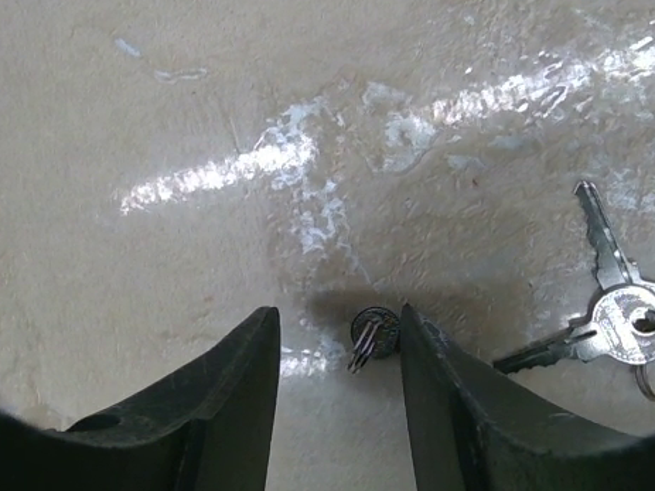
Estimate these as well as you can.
So is the key near column 607, row 333 left of the fingers, or right of them?
A: left B: right
-> B
